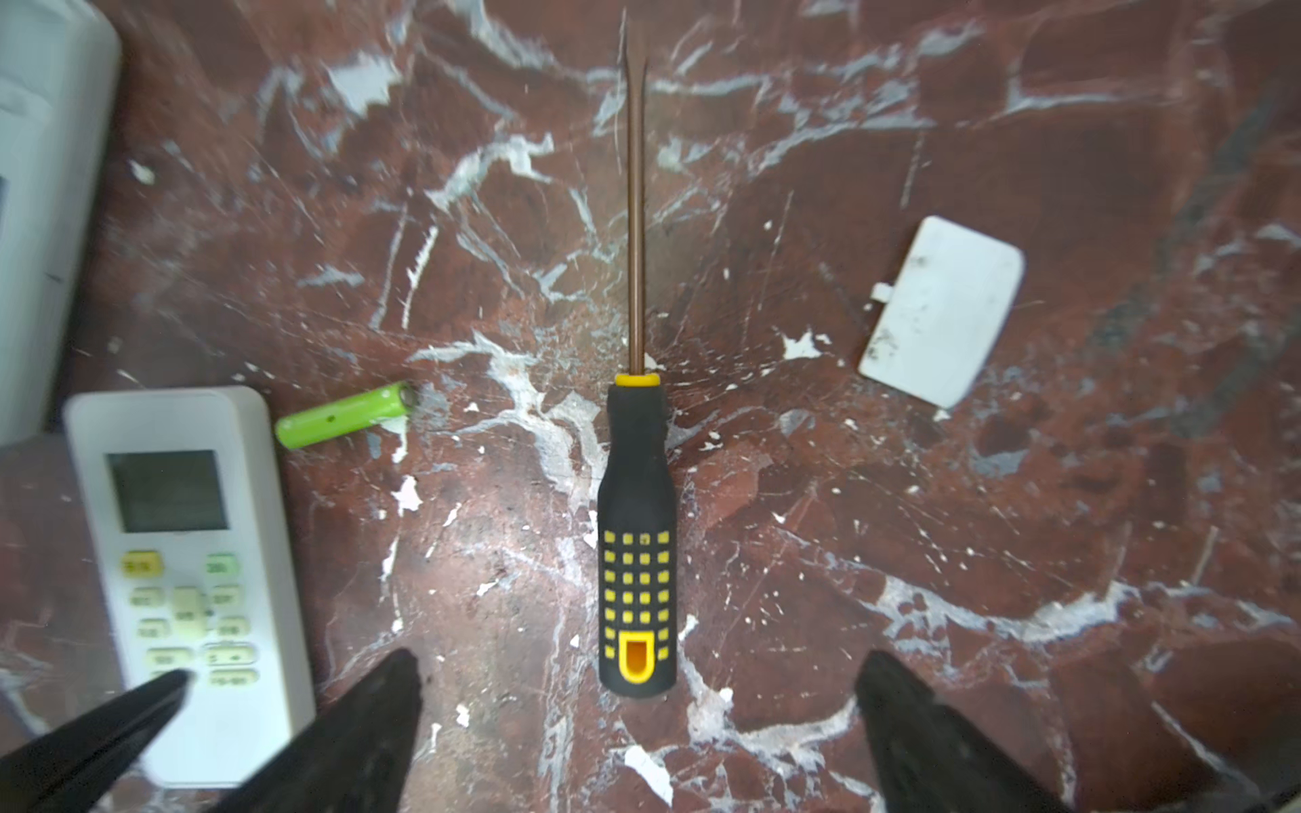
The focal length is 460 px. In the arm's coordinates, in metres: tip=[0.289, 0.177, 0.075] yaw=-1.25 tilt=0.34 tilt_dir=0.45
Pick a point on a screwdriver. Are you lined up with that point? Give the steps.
Screwdriver: at (637, 493)
Spot straight below the gripper: (635, 571)
Gap right in the picture ≈ 0.001 m
Gap up in the picture ≈ 0.022 m
Picture right, in the arm's axes = (cos(yaw), sin(yaw)) = (cos(-1.25), sin(-1.25)) = (0.315, -0.949)
Picture up, in the arm's axes = (-sin(yaw), cos(yaw)) = (0.949, 0.315)
Move = gap right × picture right + gap up × picture up = 0.001 × (0.315, -0.949) + 0.022 × (0.949, 0.315) = (0.021, 0.006) m
Target = tip + move = (0.289, 0.177) + (0.021, 0.006) = (0.310, 0.183) m
Length of the move = √(0.021² + 0.006²) = 0.022 m
Lined up (within 0.02 m)? 0.022 ≥ 0.02, so no
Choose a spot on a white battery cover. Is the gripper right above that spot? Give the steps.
White battery cover: at (940, 310)
Spot straight below the gripper: (635, 571)
Gap right in the picture ≈ 0.094 m
Gap up in the picture ≈ 0.072 m
Picture right, in the arm's axes = (cos(yaw), sin(yaw)) = (cos(-1.25), sin(-1.25)) = (0.315, -0.949)
Picture up, in the arm's axes = (-sin(yaw), cos(yaw)) = (0.949, 0.315)
Move = gap right × picture right + gap up × picture up = 0.094 × (0.315, -0.949) + 0.072 × (0.949, 0.315) = (0.098, -0.067) m
Target = tip + move = (0.289, 0.177) + (0.098, -0.067) = (0.387, 0.110) m
Length of the move = √(0.098² + (-0.067)²) = 0.119 m
Lined up (within 0.02 m)? 0.119 ≥ 0.02, so no
